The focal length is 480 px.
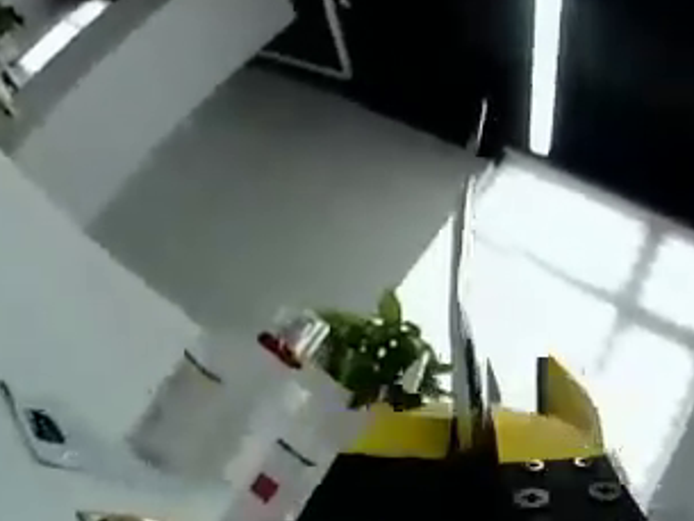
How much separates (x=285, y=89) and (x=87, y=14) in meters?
2.673

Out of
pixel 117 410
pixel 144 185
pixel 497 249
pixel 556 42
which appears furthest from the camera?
pixel 144 185

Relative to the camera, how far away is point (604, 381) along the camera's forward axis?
218.4cm

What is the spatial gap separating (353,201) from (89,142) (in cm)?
165.6

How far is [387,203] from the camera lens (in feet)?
9.589

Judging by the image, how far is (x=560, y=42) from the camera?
5.848ft

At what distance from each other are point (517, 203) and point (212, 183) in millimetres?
2077

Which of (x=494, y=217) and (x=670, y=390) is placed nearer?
(x=670, y=390)

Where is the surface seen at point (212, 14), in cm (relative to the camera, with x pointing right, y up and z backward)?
(-88.1, 140.9, -256.6)

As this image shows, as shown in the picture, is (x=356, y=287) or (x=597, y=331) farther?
(x=356, y=287)

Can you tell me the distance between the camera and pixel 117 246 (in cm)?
324.8

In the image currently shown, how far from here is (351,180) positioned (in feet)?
10.039

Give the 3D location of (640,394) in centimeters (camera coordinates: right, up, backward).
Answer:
(145.0, -75.6, -209.3)

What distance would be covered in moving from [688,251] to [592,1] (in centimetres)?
159.1

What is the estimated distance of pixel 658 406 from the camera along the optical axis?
2035 mm

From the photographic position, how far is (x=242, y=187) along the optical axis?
324.3 centimetres

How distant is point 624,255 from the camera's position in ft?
8.000

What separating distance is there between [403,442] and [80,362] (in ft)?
1.275

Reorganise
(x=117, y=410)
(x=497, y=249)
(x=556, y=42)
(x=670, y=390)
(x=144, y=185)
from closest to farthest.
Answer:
1. (x=117, y=410)
2. (x=556, y=42)
3. (x=670, y=390)
4. (x=497, y=249)
5. (x=144, y=185)

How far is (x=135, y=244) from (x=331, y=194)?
1471 mm

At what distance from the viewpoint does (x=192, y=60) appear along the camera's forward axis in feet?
8.681

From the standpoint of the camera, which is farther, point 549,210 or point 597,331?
point 549,210

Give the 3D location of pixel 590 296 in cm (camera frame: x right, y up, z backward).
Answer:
(130.8, -23.2, -239.5)
